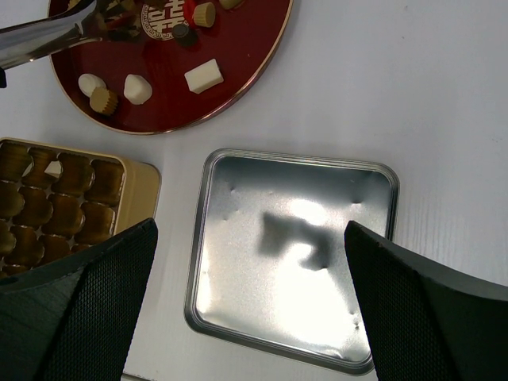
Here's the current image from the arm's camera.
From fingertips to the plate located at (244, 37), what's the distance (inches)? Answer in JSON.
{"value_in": 9.9}
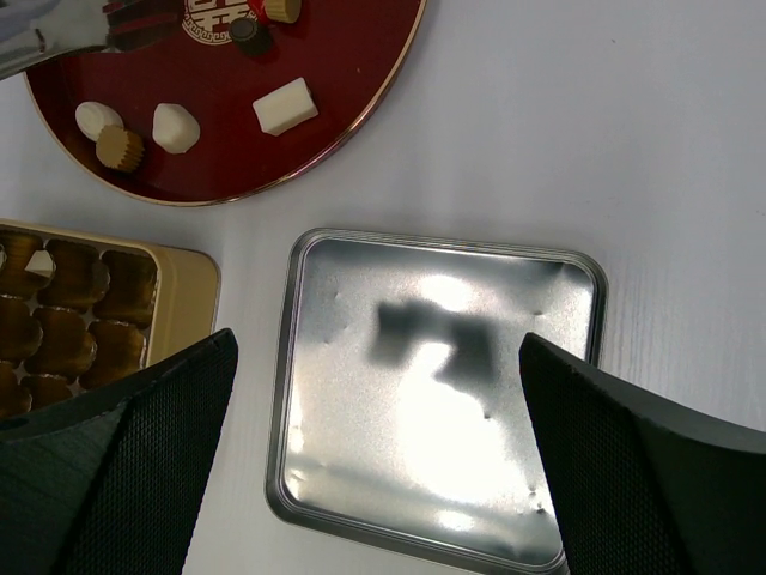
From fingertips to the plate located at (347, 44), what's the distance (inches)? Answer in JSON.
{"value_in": 8.9}
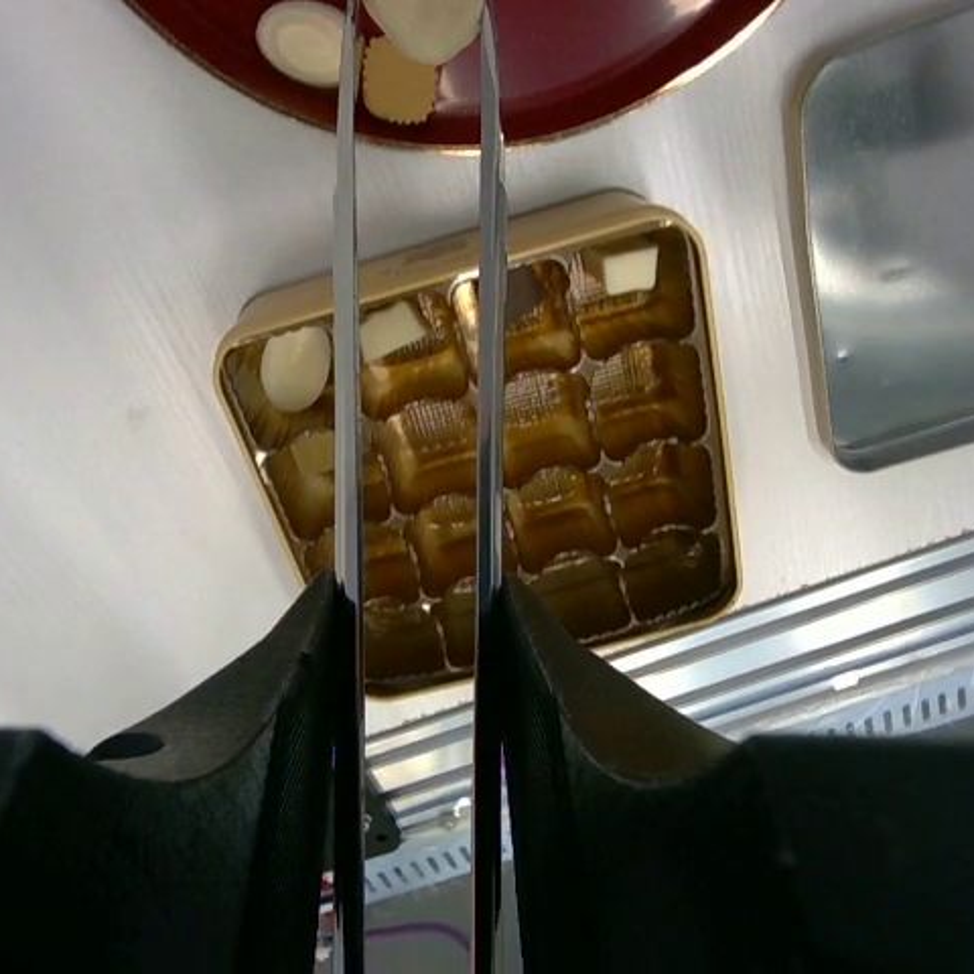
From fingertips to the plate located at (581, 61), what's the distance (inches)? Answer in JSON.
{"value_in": 9.2}
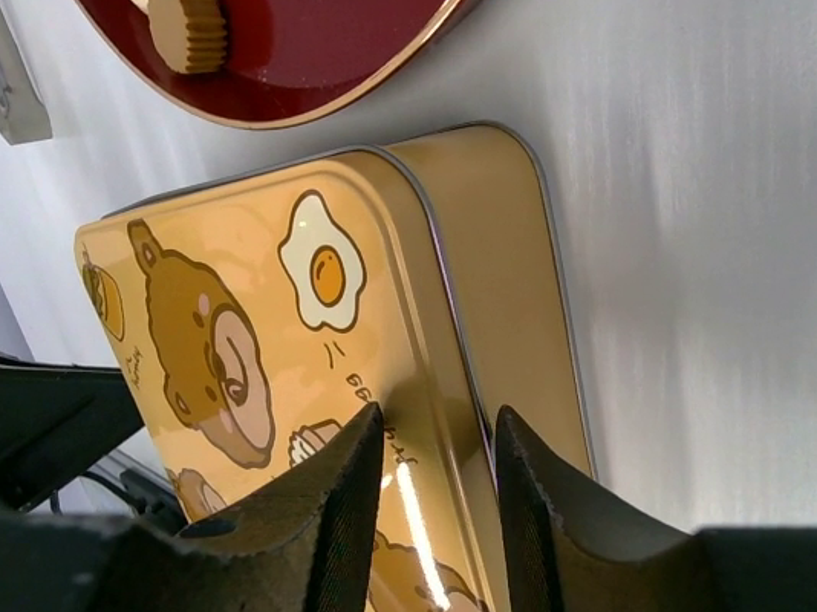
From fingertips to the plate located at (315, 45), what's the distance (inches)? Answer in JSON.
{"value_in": 5.2}
